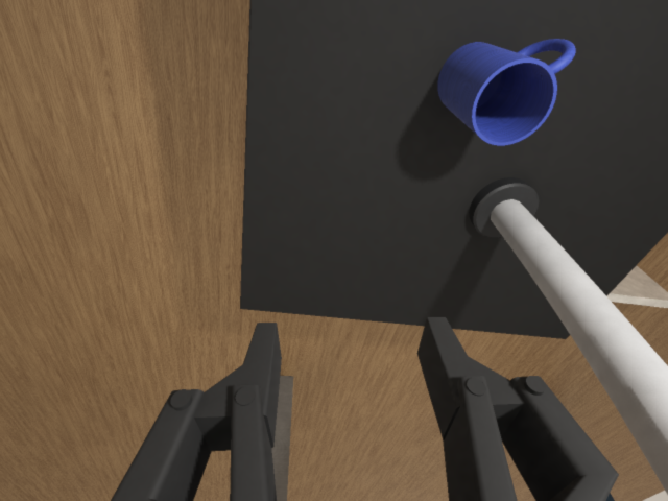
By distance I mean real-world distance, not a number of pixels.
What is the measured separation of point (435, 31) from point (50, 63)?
126.3 centimetres

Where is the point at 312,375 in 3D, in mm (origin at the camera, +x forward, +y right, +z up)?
(2171, -137, -799)

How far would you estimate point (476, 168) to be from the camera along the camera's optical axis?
45.3 cm

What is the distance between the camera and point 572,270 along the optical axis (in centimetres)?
33.7

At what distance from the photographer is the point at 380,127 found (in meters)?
0.414

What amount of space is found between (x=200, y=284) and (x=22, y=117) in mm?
893

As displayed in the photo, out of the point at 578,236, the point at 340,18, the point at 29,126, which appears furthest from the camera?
the point at 29,126

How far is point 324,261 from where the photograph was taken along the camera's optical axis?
540 millimetres

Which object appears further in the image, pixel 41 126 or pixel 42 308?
pixel 42 308

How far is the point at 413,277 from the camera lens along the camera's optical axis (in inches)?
22.42

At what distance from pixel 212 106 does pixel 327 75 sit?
0.928 m

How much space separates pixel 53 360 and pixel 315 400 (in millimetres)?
1599

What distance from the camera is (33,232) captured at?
142.7 cm

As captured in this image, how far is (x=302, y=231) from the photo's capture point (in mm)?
502

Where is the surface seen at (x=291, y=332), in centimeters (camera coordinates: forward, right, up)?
(190.2, -23.7, -46.0)

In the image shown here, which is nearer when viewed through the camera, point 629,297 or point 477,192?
point 477,192

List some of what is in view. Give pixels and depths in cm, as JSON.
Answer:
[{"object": "mug", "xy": [507, 93], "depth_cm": 36.7}]

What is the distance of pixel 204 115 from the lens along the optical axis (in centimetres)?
117.1
